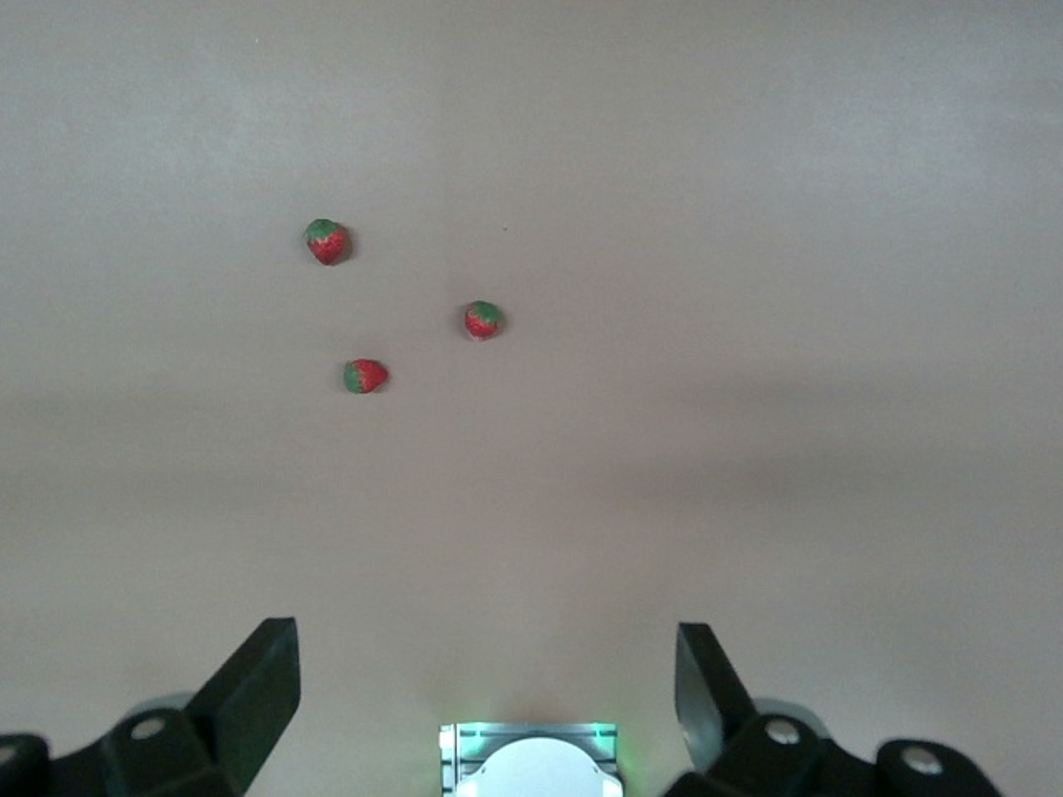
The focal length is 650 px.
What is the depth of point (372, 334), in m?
0.592
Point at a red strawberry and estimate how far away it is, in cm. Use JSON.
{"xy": [326, 239], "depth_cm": 54.3}
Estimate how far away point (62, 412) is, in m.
0.606
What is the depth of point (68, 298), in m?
0.576
